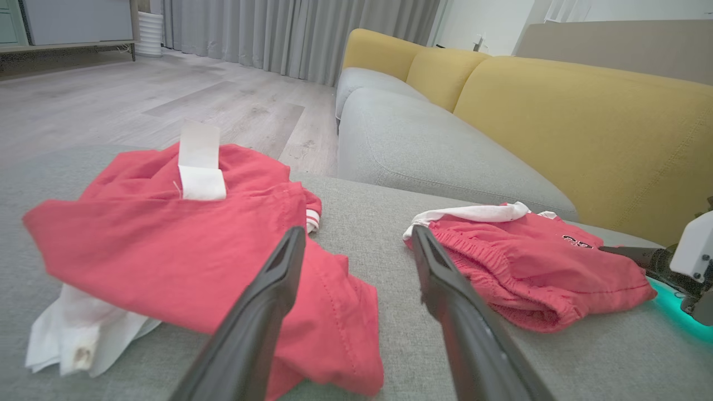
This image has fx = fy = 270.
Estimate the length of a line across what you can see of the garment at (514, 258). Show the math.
Actual span: about 17.7 cm
Edge pixels: (427, 212), (614, 311)
Span in the image = sqrt((614 - 427)^2 + (311 - 212)^2) = 212 px
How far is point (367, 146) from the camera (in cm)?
67.8
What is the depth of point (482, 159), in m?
0.686
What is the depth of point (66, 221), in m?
0.125
